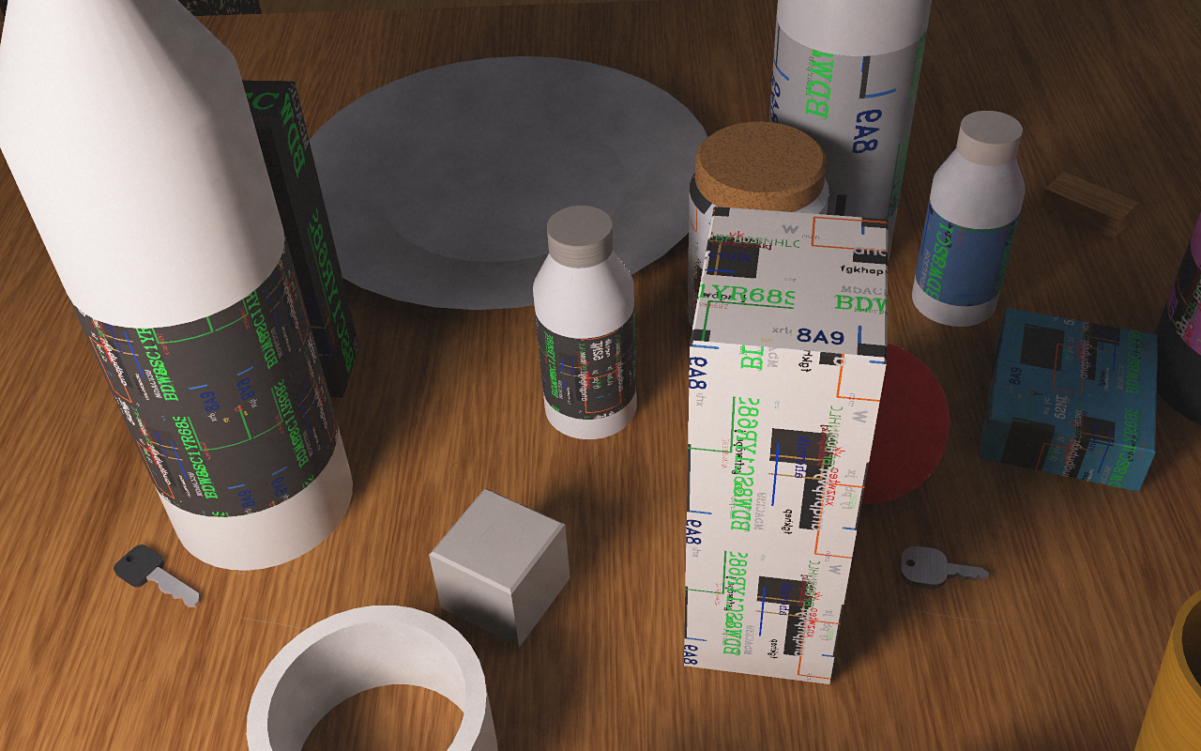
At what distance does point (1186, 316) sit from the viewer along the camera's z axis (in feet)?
1.967

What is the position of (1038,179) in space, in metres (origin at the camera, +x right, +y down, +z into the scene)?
(0.275, -0.123, 0.769)

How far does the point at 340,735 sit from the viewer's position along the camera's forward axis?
51.4 centimetres

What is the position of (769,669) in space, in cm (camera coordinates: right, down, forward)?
(7.2, 12.5, 52.2)

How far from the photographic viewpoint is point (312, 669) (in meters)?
0.499

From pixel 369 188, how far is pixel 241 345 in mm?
309

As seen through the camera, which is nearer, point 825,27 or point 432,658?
point 432,658

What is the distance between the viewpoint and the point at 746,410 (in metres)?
0.413

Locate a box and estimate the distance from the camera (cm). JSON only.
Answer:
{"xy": [780, 435], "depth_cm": 41.8}

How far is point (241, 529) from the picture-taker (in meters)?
0.556

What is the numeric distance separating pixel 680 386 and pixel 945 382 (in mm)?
140

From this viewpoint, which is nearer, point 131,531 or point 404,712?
point 404,712

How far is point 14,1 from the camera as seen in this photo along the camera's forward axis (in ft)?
1.328

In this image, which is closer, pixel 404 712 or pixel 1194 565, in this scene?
pixel 404 712

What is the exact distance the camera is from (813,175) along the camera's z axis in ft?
1.957

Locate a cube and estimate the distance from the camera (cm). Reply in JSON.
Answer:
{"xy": [501, 566], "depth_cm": 52.0}

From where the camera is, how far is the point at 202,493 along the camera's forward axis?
0.538 m

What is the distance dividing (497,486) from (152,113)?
0.855 feet

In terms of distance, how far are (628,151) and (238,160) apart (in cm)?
38.4
